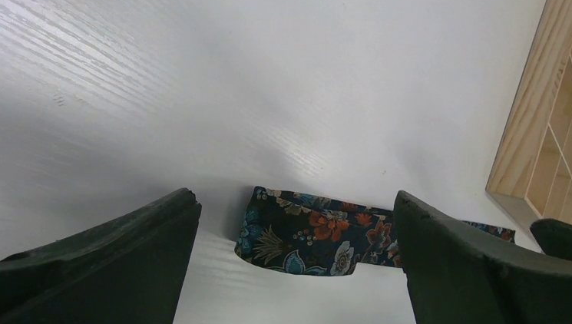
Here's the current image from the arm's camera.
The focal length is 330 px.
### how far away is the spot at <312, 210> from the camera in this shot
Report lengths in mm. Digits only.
191

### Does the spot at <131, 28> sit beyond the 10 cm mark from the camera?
yes

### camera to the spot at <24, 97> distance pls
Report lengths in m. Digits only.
0.140

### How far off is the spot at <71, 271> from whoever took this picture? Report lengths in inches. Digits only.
2.9

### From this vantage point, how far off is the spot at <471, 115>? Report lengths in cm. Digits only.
39.3

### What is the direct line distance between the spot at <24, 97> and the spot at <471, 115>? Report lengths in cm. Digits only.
42.0

